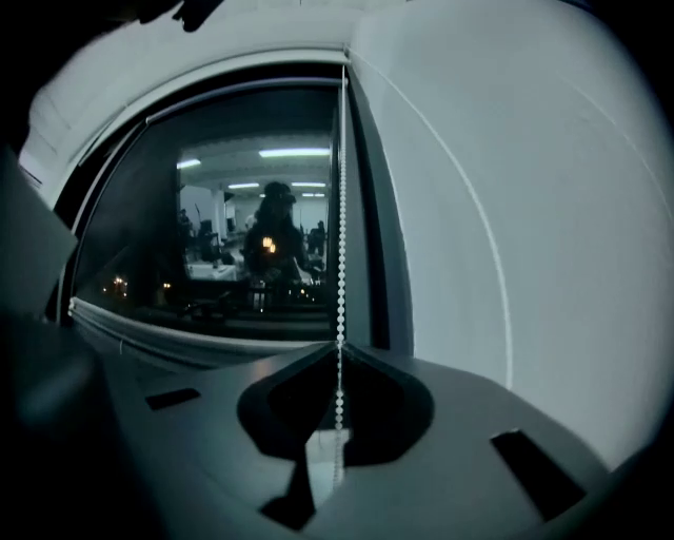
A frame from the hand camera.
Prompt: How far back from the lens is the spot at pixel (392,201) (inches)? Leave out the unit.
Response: 7.6

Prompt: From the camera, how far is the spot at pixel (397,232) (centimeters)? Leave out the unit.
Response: 18.1

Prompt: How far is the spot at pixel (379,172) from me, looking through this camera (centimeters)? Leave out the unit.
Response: 20.4

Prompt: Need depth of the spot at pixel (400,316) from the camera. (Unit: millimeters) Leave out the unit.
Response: 157

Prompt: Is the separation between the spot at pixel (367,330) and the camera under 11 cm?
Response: no

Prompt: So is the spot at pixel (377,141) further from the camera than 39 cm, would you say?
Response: no

